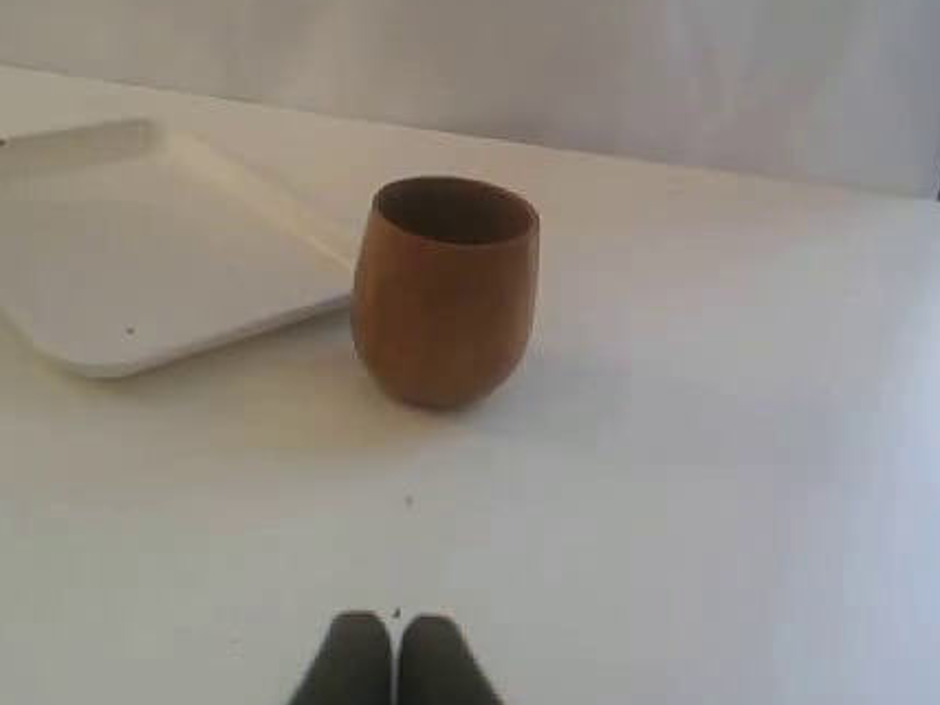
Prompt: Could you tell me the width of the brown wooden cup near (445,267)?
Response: To grasp the brown wooden cup near (445,267), the gripper must open about 7.1cm.

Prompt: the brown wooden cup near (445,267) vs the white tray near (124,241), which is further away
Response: Of the two, the brown wooden cup near (445,267) and the white tray near (124,241), the farther is the white tray.

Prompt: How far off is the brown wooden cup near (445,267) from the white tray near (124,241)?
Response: The Euclidean distance from the white tray near (124,241) to the brown wooden cup near (445,267) measures 21.2cm.

